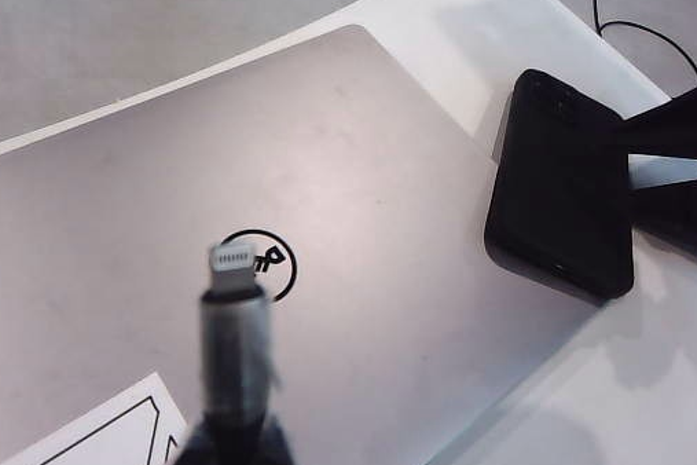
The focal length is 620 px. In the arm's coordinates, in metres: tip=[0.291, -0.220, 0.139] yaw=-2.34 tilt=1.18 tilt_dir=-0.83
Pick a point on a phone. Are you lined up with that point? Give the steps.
Phone: pixel (557, 222)
Where the gripper would land if it went straight down: below the picture
Gap right in the picture ≈ 0.174 m
Gap up in the picture ≈ 0.173 m
Picture right, in the arm's axes = (cos(yaw), sin(yaw)) = (cos(-2.34), sin(-2.34)) = (-0.696, -0.718)
Picture up, in the arm's axes = (-sin(yaw), cos(yaw)) = (0.718, -0.696)
Move = gap right × picture right + gap up × picture up = 0.174 × (-0.696, -0.718) + 0.173 × (0.718, -0.696) = (0.003, -0.245) m
Goal = tip + move = (0.291, -0.220) + (0.003, -0.245) = (0.294, -0.465) m
Length of the move = √(0.003² + (-0.245)²) = 0.245 m
Lined up (within 0.02 m)? 0.245 ≥ 0.02, so no
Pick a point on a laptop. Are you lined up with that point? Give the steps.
Laptop: pixel (26, 284)
Where the gripper would land if it went straight down: below the picture
Gap right in the picture ≈ -0.087 m
Gap up in the picture ≈ 0.106 m
Picture right, in the arm's axes = (cos(yaw), sin(yaw)) = (cos(-2.34), sin(-2.34)) = (-0.696, -0.718)
Picture up, in the arm's axes = (-sin(yaw), cos(yaw)) = (0.718, -0.696)
Move = gap right × picture right + gap up × picture up = -0.087 × (-0.696, -0.718) + 0.106 × (0.718, -0.696) = (0.137, -0.011) m
Goal = tip + move = (0.291, -0.220) + (0.137, -0.011) = (0.428, -0.231) m
Length of the move = √(0.137² + (-0.011)²) = 0.137 m
Lined up (within 0.02 m)? 0.137 ≥ 0.02, so no
